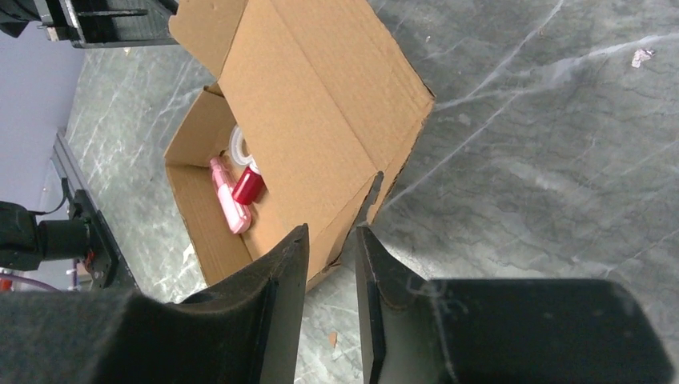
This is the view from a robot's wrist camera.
To land on the red bottle at (248, 187), should the box at (326, 98) move up or down on screen?
down

Taking the box at (326, 98) as the reference, is the red bottle at (248, 187) farther or closer from the camera's point of view?
farther

In this view, are the fingertips located to the right of the red bottle at (248, 187)?
yep

